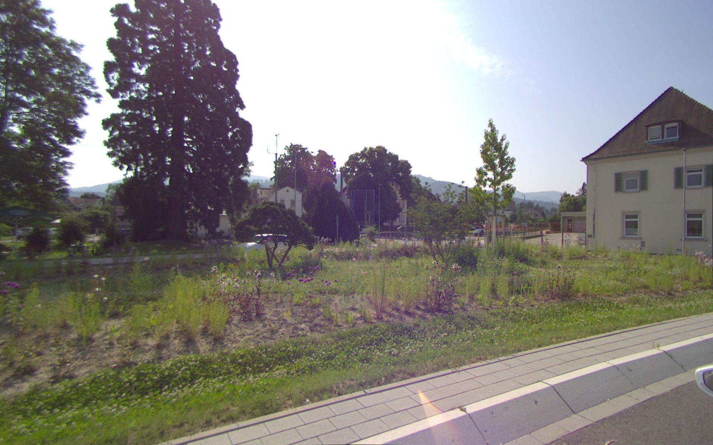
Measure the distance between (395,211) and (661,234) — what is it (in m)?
52.0

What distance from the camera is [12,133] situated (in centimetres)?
2355

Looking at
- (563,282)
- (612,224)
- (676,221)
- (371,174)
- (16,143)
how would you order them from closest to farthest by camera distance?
(563,282) → (16,143) → (676,221) → (612,224) → (371,174)

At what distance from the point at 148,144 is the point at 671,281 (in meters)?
37.7

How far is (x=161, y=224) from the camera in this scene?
110ft

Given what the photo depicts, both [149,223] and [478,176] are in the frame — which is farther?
[149,223]

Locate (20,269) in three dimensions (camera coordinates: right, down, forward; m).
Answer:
(-8.87, 1.13, 9.59)

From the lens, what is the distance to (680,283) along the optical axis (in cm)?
926

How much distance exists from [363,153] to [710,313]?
74.3 metres

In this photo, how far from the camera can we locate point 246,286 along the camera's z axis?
306 inches

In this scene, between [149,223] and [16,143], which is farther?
[149,223]

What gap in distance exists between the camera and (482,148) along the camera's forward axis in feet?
54.6

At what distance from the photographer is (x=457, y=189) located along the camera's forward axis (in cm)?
1217

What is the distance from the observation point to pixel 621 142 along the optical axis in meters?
33.6

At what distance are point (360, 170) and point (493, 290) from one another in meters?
69.5

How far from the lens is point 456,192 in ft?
38.7

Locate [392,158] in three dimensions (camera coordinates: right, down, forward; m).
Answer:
(7.27, -13.80, 79.25)

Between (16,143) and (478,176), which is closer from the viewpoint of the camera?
(478,176)

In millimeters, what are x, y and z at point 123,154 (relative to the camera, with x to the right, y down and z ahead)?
(-20630, -5981, 32020)

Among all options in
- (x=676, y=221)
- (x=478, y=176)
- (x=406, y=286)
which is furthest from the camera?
(x=676, y=221)

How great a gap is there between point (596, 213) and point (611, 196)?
1.95 metres

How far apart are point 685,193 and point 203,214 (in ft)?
136

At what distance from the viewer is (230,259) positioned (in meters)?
13.0
